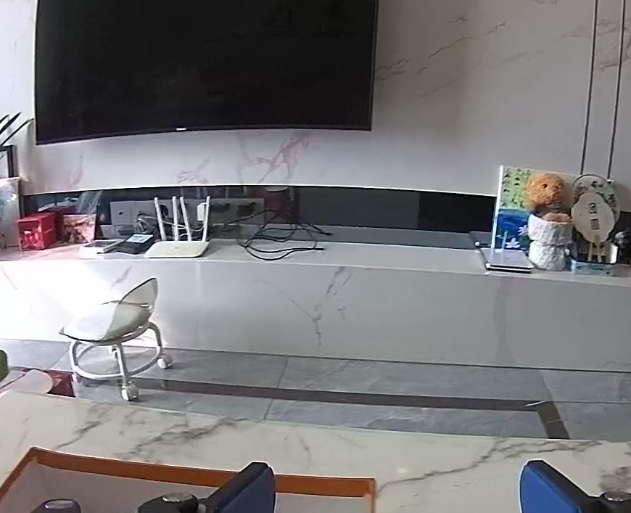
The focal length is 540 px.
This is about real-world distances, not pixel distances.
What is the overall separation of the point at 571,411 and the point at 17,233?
6.744ft

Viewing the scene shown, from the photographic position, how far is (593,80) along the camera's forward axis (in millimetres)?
1559

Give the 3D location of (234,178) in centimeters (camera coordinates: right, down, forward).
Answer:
(-27.9, -27.1, 183.6)

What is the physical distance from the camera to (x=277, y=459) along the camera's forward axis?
0.573 metres

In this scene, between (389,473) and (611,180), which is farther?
(611,180)

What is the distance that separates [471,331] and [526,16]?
1.041m

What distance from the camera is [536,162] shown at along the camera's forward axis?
1665mm

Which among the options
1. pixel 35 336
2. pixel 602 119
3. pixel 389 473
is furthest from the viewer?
pixel 35 336

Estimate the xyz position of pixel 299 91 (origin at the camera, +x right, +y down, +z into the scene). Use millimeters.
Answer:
(-58, -505, 1607)

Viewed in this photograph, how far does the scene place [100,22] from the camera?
1625 millimetres

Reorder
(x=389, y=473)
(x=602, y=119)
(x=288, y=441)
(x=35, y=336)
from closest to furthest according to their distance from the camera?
(x=389, y=473) → (x=288, y=441) → (x=602, y=119) → (x=35, y=336)

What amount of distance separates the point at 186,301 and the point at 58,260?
50.4 centimetres

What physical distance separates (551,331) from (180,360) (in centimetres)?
117.2

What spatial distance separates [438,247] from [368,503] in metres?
1.461

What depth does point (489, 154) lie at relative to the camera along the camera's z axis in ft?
5.536

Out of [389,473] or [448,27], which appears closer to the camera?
[389,473]

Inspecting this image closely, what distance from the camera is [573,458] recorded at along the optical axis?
54.4 cm

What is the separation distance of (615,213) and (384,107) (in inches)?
32.71

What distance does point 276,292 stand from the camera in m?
1.646

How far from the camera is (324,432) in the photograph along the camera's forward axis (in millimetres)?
619

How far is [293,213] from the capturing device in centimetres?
186.9

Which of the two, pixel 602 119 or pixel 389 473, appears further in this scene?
pixel 602 119

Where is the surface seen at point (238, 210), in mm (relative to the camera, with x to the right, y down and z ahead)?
(-262, -161, 1844)
